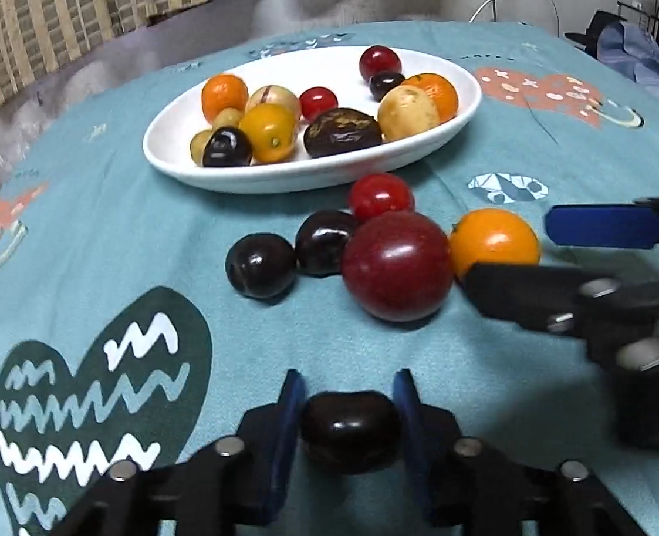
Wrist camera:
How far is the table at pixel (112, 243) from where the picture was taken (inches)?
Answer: I'd say 7.8 in.
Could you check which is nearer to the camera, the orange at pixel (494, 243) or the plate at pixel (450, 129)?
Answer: That would be the orange.
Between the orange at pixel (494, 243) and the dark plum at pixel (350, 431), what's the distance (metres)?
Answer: About 0.087 m, straight-line.
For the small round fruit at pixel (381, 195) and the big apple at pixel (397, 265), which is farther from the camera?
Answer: the small round fruit
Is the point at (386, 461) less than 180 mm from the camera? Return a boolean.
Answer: True
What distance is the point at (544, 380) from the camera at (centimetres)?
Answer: Its depth is about 11.4 cm.
